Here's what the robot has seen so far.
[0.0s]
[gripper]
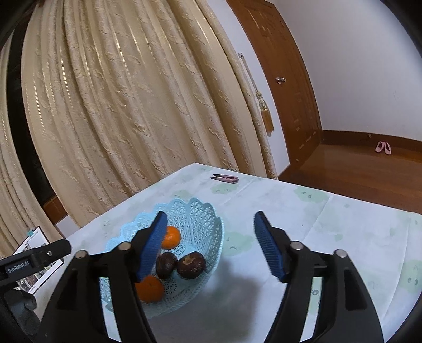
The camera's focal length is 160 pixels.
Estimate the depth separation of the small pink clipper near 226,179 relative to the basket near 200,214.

Roughly 154 mm

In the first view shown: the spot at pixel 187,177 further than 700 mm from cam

No

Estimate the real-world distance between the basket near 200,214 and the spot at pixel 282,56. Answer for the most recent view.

Roughly 1833 mm

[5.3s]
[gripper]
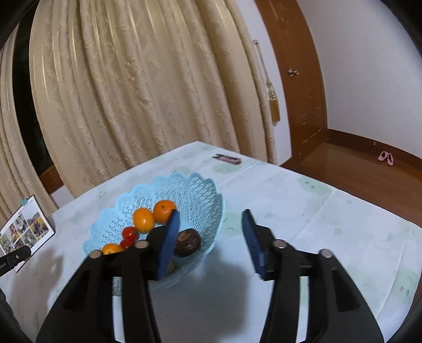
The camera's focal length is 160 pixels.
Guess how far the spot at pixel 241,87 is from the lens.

Roughly 778 mm

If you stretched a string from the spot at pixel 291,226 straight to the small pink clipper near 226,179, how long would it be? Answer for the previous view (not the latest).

Roughly 223 mm

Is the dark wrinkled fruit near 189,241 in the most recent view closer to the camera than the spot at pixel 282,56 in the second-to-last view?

Yes

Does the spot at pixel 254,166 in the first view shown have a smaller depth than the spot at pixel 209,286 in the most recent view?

No

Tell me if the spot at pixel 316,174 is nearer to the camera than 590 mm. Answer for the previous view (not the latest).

No

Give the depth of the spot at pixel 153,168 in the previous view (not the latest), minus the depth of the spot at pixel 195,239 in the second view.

543 mm

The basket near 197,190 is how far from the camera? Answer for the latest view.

Roughly 245 mm

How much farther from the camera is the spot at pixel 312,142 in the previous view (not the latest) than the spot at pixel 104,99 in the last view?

1234 mm

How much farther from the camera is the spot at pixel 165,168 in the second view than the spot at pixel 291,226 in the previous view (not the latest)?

262 mm

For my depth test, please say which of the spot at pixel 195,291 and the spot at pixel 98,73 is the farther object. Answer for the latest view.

The spot at pixel 98,73

